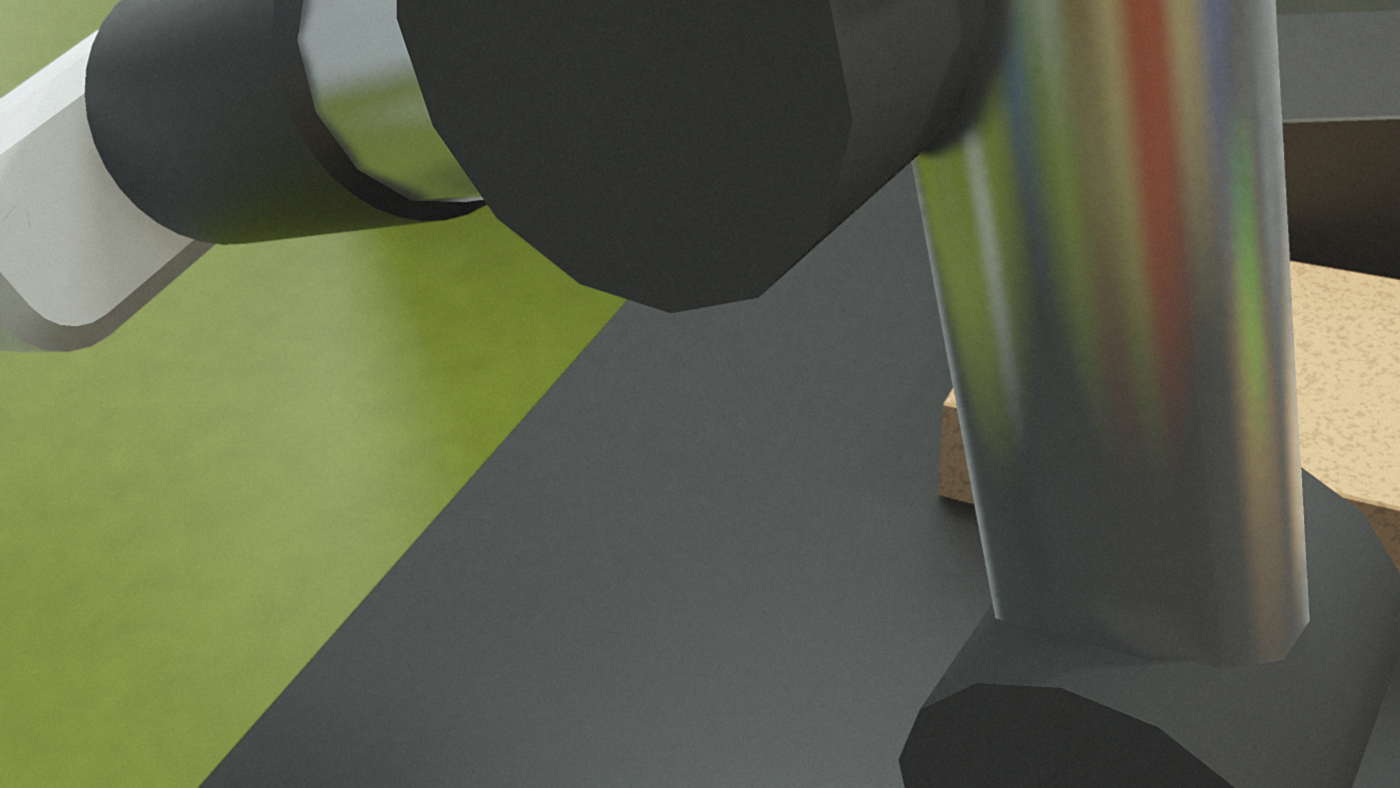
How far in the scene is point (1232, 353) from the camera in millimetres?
180

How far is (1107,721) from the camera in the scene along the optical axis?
19.5 cm

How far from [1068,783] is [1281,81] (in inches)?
14.54

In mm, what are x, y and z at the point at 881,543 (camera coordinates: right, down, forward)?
(55, 46, 436)

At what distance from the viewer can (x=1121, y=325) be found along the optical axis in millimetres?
176

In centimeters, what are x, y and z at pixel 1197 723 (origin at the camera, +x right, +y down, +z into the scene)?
(6.7, 4.5, 19.3)

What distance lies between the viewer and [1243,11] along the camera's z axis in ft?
0.53

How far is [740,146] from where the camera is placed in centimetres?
15.0

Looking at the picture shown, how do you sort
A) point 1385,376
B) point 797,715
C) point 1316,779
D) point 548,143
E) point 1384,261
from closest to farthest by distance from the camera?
1. point 548,143
2. point 1316,779
3. point 797,715
4. point 1385,376
5. point 1384,261

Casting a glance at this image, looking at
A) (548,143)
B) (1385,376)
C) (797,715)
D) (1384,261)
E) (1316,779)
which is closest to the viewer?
(548,143)

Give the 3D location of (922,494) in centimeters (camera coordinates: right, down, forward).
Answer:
(7.1, 3.2, 45.4)

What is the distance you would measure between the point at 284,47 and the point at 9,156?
0.07 metres

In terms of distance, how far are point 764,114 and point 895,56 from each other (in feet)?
0.05

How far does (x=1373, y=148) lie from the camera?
1.573 ft

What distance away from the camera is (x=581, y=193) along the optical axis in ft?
0.55

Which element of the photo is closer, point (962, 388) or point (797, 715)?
point (962, 388)

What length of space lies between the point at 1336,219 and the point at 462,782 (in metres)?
0.35

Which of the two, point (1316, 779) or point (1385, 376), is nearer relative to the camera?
point (1316, 779)

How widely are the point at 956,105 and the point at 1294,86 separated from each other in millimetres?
379

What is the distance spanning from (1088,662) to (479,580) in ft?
0.86

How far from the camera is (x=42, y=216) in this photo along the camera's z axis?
0.25 m

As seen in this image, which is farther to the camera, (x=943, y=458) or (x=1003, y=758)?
(x=943, y=458)

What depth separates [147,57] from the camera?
23.8 cm
